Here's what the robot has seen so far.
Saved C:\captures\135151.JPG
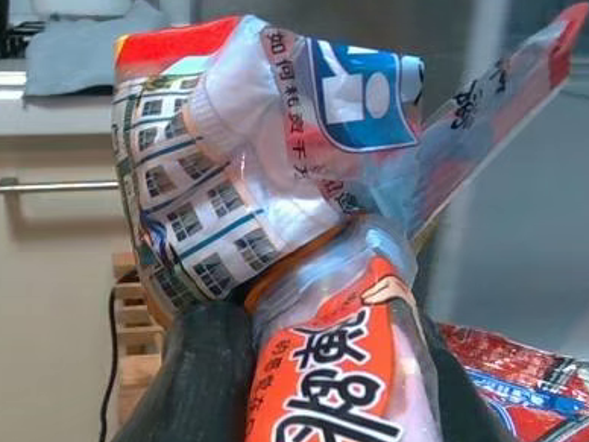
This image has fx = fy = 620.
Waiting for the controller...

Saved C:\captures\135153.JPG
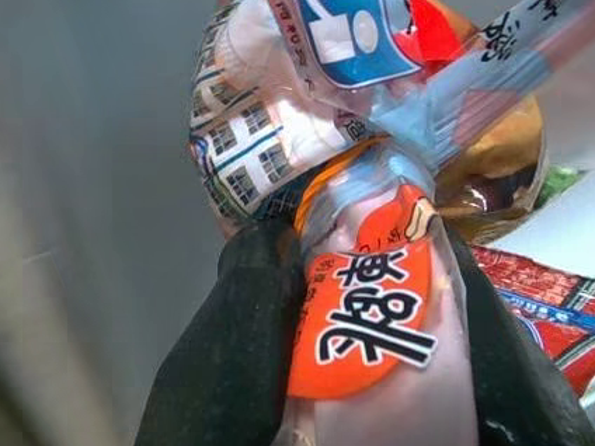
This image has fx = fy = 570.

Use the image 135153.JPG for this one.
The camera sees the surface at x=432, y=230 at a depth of 6.9 cm.
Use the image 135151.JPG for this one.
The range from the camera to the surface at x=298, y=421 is 6.1 cm.
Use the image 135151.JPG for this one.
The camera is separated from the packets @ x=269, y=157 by 8.2 cm.
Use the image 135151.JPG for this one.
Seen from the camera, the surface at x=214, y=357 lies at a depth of 7.1 cm.
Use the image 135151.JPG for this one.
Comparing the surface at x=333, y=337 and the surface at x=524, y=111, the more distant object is the surface at x=524, y=111.
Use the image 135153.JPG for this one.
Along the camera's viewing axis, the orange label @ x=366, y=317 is 6.4 cm out.
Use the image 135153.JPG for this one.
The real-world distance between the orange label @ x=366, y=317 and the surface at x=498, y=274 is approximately 4.4 cm.
